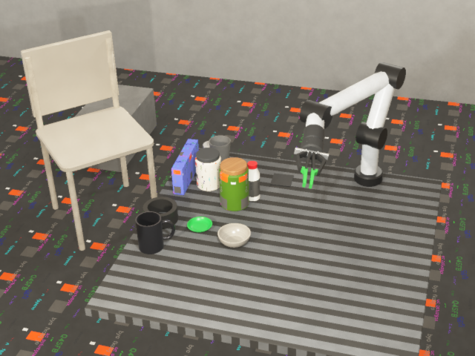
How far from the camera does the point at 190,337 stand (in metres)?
3.148

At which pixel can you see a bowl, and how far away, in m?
(200, 224), 2.356 m

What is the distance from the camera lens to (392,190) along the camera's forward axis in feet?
8.150

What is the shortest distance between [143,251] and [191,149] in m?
0.434

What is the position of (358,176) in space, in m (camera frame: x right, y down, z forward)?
(0.386, -0.004, 2.500)

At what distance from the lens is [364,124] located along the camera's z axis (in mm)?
2442

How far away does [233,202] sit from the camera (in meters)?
2.386

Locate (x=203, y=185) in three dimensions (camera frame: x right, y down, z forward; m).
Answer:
(-0.107, 0.022, 2.490)

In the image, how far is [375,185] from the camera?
2503mm

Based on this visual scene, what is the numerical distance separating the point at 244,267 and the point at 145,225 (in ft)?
1.047

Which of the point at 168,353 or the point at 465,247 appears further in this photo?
the point at 465,247

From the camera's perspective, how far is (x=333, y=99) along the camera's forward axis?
2.342 m

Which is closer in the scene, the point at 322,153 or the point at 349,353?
the point at 349,353

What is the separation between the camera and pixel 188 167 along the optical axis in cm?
250.4

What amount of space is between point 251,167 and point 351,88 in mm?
382

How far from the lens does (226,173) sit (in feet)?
7.679

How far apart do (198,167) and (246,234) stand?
303 mm

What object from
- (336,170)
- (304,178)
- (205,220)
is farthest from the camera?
(336,170)
